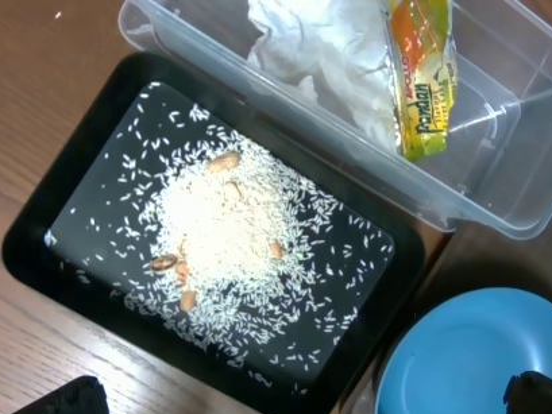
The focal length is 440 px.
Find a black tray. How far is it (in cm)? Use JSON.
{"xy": [53, 274], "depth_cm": 33.8}
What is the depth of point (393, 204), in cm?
38.3
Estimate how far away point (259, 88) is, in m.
0.292
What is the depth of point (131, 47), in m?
0.337
